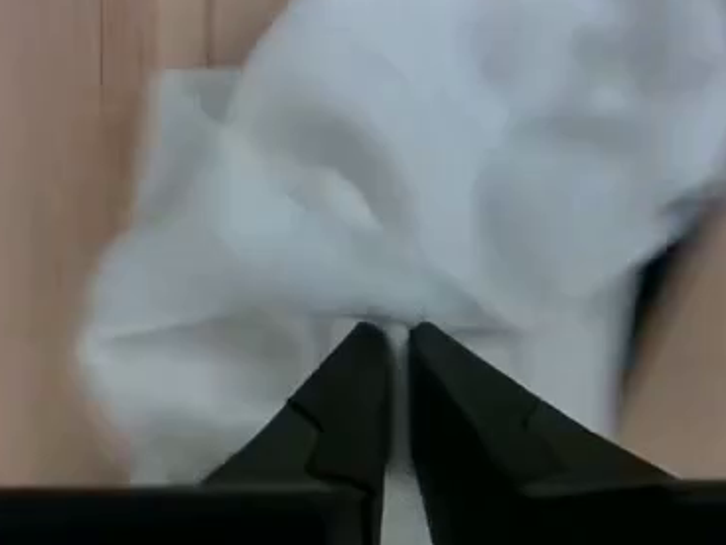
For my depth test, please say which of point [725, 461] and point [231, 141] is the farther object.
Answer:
The more distant is point [725, 461].
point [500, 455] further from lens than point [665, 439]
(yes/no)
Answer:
no
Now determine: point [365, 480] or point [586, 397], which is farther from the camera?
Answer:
point [586, 397]
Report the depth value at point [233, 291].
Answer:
Maybe 0.115 m.
